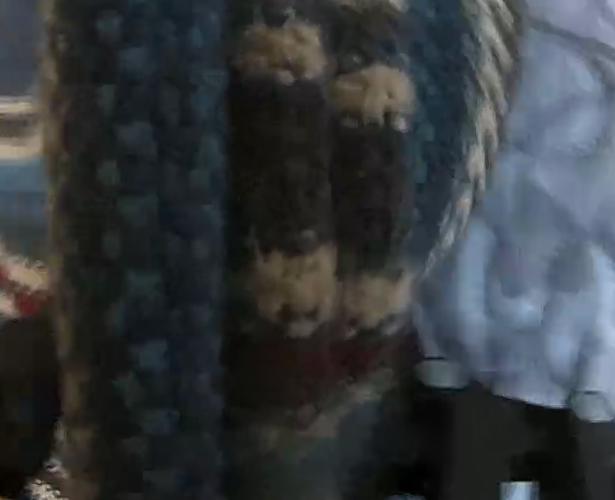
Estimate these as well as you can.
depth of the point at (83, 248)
0.066 m
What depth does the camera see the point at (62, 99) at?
0.062 m
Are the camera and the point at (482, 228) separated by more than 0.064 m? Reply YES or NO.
YES
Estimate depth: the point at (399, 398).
0.095 m
